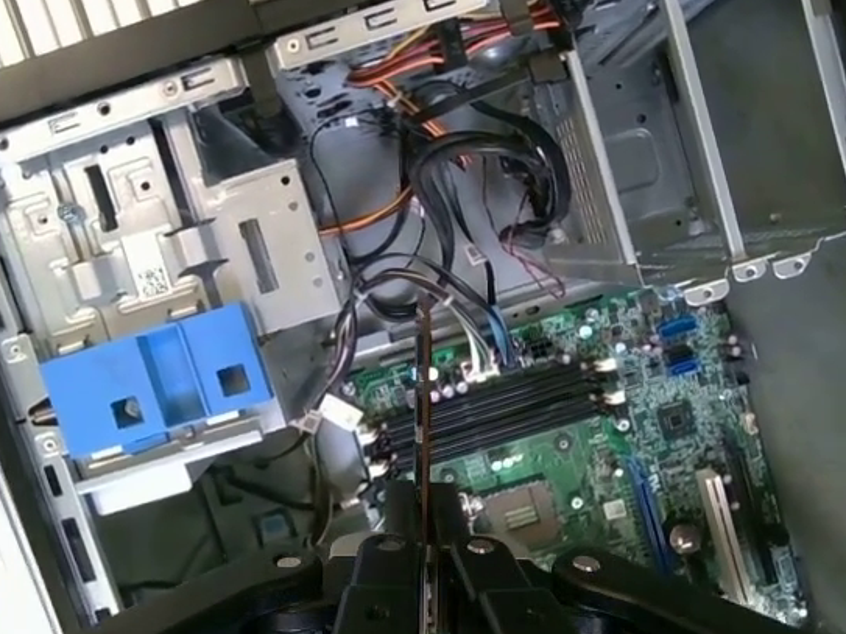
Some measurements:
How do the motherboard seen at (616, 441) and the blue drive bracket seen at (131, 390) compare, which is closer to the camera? The blue drive bracket is closer.
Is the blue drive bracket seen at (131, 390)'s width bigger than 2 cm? Yes.
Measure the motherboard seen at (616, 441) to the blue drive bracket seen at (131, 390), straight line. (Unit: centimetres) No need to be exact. About 29 cm, straight-line.
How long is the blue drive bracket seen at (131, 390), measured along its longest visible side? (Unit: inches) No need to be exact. Somewhere around 3 in.
